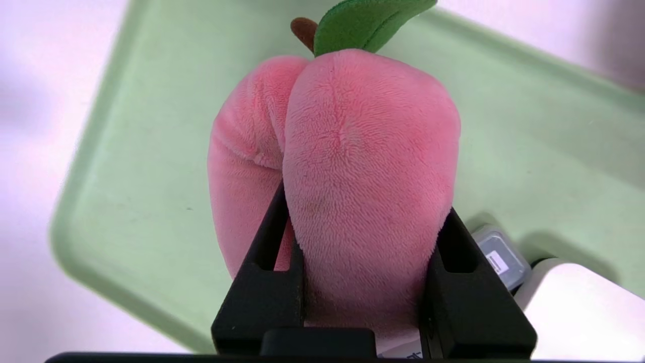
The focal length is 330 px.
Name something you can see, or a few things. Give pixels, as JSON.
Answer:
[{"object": "green leaf", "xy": [358, 25]}]

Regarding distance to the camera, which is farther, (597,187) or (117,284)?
(117,284)

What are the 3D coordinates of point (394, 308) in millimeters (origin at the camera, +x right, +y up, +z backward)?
(17, -31, -82)

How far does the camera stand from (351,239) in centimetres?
8.0

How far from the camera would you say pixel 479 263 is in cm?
7.8

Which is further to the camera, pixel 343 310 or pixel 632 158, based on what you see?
pixel 632 158

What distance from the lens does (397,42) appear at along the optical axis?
200mm

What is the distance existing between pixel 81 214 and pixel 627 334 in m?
0.353

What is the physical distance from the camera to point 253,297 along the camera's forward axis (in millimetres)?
71

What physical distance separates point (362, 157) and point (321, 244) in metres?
0.024

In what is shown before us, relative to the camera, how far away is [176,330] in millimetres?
238

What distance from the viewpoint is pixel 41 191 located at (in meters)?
0.252

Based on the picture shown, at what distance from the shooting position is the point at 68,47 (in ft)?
0.782

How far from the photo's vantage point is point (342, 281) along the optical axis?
82mm

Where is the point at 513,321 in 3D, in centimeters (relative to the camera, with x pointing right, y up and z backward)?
(3.7, -2.7, -6.4)

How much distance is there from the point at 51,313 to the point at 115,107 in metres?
0.175

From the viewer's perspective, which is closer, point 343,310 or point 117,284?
point 343,310

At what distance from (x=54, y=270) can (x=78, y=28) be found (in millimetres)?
186
